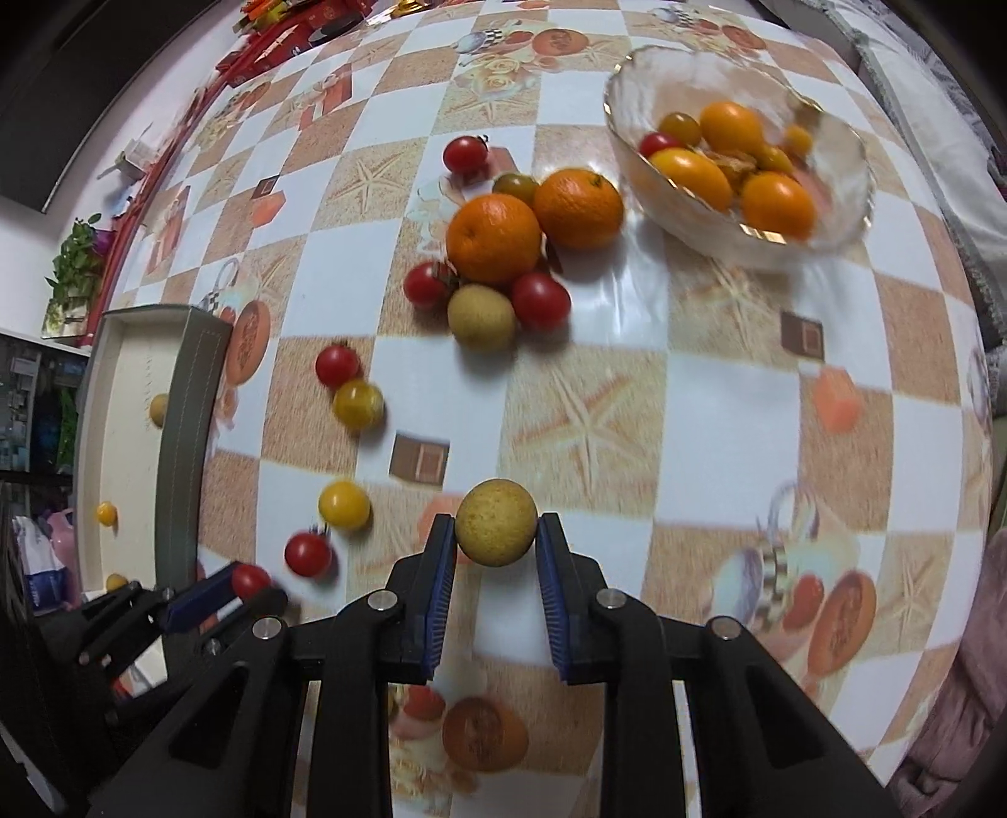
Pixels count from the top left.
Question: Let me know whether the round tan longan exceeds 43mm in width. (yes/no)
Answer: No.

